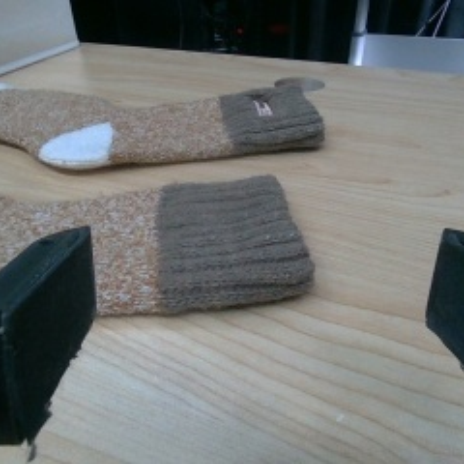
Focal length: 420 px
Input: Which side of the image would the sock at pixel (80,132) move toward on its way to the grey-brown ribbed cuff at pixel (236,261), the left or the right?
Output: right
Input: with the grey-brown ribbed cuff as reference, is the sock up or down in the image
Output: up
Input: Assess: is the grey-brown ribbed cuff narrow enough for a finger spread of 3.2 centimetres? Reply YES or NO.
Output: NO
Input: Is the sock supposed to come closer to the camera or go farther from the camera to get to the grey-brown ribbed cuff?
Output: closer
